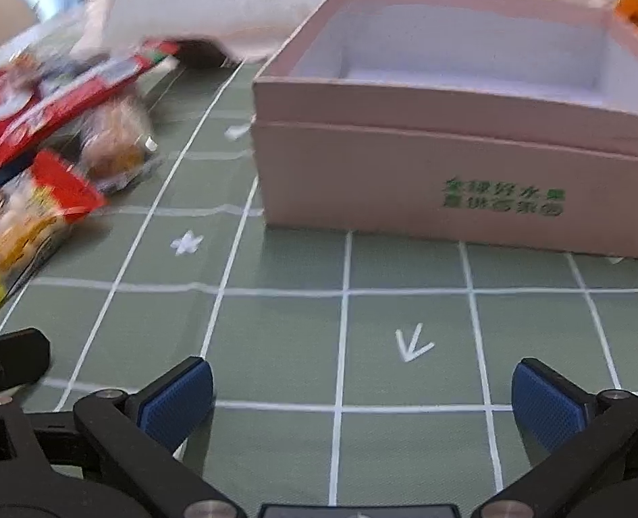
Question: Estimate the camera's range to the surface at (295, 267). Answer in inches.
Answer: 7.9

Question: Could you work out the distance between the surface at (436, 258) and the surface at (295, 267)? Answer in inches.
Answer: 2.2

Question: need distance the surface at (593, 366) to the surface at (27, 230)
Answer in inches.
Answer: 9.3

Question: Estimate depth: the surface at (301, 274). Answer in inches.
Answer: 7.8

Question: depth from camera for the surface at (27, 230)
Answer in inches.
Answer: 7.9

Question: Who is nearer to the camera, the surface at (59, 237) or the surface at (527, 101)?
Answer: surface at (527, 101)

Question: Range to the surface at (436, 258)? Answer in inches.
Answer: 7.8

